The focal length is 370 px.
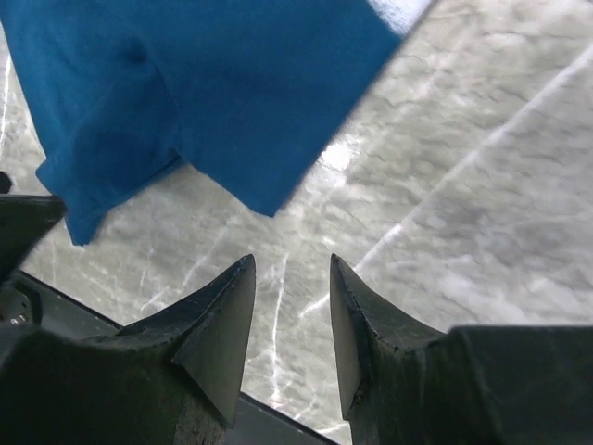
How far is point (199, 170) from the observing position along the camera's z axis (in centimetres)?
22.5

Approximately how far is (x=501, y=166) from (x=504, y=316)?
8.6 cm

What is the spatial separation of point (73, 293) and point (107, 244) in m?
0.089

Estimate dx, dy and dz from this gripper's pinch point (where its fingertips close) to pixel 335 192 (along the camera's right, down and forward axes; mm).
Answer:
(24, -35, 61)

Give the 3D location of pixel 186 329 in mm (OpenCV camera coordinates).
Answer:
(-25, 23, 76)

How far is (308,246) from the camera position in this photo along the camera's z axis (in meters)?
0.231

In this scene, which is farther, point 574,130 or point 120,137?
point 120,137

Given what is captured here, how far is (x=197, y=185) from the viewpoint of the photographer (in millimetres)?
244

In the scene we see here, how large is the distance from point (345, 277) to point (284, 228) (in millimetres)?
119

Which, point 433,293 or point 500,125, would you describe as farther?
point 433,293

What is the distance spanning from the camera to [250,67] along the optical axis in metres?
0.195

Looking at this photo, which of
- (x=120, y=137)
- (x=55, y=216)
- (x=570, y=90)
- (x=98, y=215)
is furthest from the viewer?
(x=98, y=215)

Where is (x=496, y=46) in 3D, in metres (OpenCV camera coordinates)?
(0.084, -0.077, 0.158)

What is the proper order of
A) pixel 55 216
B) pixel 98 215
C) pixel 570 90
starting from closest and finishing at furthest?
pixel 570 90 < pixel 55 216 < pixel 98 215

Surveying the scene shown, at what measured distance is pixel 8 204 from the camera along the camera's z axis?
0.592 ft

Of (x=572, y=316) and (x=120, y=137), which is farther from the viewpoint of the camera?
(x=120, y=137)

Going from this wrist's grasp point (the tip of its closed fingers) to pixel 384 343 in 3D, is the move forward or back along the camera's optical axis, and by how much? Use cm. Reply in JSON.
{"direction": "back", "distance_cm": 8.7}

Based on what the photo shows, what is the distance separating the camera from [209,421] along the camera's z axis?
8.2cm

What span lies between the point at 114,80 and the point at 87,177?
0.248ft

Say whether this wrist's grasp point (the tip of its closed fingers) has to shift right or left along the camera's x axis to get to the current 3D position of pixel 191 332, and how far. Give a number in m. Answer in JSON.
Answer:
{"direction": "left", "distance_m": 0.018}

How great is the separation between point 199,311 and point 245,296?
0.038m

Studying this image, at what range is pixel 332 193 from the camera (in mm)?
212

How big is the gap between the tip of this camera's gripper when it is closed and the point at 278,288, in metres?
0.108

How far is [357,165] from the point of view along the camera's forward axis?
200 mm

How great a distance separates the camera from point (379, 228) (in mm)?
209

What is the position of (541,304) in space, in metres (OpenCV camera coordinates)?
(0.127, 0.044, 0.192)

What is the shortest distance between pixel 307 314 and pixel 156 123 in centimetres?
15.8
